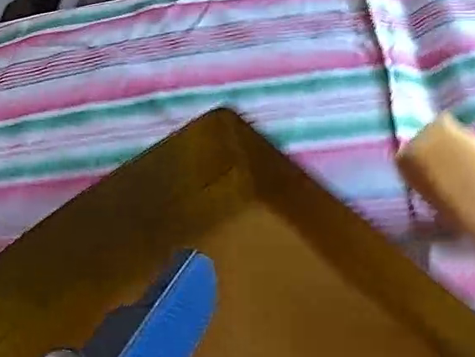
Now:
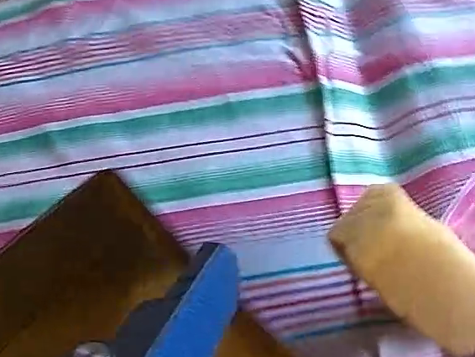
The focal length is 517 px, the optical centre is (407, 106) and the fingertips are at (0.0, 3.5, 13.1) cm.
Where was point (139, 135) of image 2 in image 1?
[238, 101]
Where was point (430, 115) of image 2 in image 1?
[474, 91]
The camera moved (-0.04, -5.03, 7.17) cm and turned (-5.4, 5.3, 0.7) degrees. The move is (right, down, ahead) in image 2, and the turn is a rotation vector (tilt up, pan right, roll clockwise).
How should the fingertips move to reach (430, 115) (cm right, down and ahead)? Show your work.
Match in image 1: (474, 91)
Lens distortion: small
Corrected for the turn = (474, 91) rotated by (5.4, -5.3, -0.7) degrees = (426, 42)
Parallax in y = 42 − 115 = -73 px
Pixels from centre = 42 − 106 = -64 px
Depth = (focal length × move down − pixels from centre × move ahead) ÷ parallax = (517 × (-5.03) − (-64) × 7.17) ÷ (-73) = (-2600.51 − (-458.88)) ÷ (-73) = -2141.63 ÷ (-73) = 29.3 cm
Right of the camera = (x − centre x) × depth ÷ focal length = (430 − 407) × 29.3 ÷ 517 = 1.3 cm
Down from the camera = (y − centre y) × depth ÷ focal length = (115 − 106) × 29.3 ÷ 517 = 0.5 cm
From the fingertips = (right, down, depth) − fingertips = (1.3, 0.5, 29.3) − (0.0, 3.5, 13.1) = (1.3, -3.0, 16.2) cm
If I closed now, would that point be between the fingertips? no
